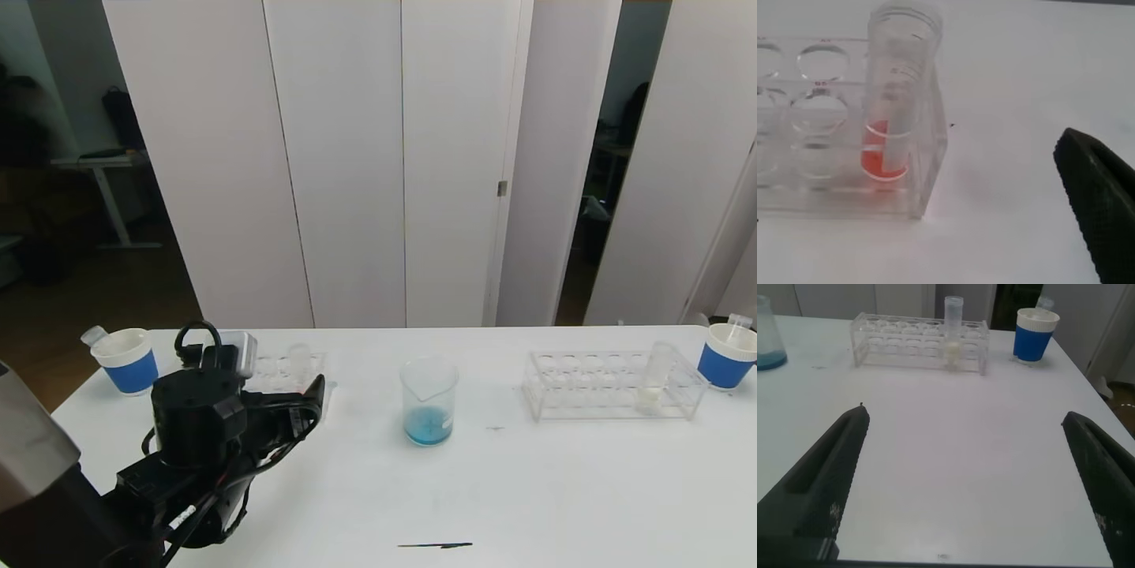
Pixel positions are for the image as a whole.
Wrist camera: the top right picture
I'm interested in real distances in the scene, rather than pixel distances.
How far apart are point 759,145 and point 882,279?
9.8cm

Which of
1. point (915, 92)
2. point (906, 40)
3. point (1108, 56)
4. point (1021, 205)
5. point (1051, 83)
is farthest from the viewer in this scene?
point (1108, 56)

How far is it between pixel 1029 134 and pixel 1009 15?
0.476ft

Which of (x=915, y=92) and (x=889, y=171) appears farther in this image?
(x=889, y=171)

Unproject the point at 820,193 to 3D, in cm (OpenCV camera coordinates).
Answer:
(-7.5, 3.1, 23.2)

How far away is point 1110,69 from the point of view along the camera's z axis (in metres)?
0.37

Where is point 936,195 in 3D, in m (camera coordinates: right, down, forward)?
(-0.007, 0.034, 0.255)

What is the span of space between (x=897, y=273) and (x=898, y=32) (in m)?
0.13

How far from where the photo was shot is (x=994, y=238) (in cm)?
24.5

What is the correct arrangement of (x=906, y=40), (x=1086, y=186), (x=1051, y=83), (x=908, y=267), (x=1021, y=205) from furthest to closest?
(x=1051, y=83) > (x=1021, y=205) > (x=908, y=267) > (x=906, y=40) > (x=1086, y=186)

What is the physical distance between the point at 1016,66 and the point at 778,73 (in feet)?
0.68

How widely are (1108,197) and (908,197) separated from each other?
0.15m

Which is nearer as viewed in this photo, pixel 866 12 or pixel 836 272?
pixel 836 272

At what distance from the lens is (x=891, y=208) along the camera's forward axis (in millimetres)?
241

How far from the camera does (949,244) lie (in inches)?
9.30

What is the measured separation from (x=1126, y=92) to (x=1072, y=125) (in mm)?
70

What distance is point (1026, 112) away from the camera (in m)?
0.32

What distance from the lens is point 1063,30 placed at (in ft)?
1.30

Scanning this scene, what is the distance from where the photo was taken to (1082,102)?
0.34 meters

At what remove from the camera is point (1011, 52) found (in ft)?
1.19

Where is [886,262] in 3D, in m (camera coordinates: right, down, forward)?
(-0.033, 0.067, 0.220)

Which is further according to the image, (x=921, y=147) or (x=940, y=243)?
(x=940, y=243)

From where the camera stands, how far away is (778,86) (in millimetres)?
203
